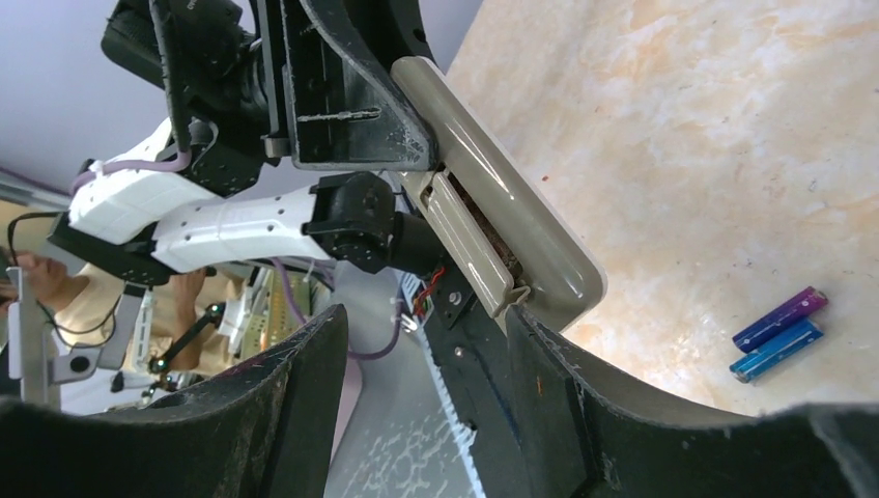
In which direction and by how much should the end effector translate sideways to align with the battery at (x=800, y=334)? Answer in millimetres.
Estimate: 169 millimetres right.
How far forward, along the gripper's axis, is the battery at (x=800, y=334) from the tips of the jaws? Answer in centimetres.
2.1 centimetres or so.
